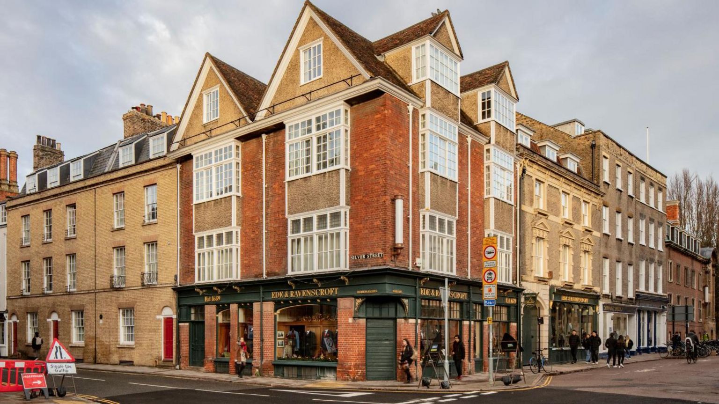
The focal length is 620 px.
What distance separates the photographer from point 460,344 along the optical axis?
73.8 ft

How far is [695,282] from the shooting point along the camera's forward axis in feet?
181

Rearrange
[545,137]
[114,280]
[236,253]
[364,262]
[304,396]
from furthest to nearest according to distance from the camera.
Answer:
1. [545,137]
2. [114,280]
3. [236,253]
4. [364,262]
5. [304,396]

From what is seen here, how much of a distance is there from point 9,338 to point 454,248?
29724 millimetres

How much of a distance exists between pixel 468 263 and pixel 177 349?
45.0 feet

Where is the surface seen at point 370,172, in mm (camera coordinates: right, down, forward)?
(399, -1010, 21562)

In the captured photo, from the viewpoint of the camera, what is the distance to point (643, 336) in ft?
141

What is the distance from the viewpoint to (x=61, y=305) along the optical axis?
34438mm

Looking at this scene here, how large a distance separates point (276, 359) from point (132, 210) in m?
12.6

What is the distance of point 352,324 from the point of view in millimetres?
21219

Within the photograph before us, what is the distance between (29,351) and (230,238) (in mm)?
17946

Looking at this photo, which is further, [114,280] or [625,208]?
[625,208]

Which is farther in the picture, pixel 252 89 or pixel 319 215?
pixel 252 89

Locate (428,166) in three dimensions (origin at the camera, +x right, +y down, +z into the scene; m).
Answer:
(2.53, -1.30, 22.91)

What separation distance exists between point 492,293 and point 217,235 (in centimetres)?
1267

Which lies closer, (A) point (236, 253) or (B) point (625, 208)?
(A) point (236, 253)

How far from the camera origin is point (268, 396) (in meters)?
17.4

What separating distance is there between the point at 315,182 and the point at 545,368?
13839 mm

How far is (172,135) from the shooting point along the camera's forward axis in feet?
102

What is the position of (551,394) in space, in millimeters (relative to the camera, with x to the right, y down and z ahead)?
(5392, 5412, 17438)

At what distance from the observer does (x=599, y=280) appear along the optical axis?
36812mm

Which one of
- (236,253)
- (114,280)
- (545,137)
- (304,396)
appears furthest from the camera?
(545,137)

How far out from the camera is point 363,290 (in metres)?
21.1
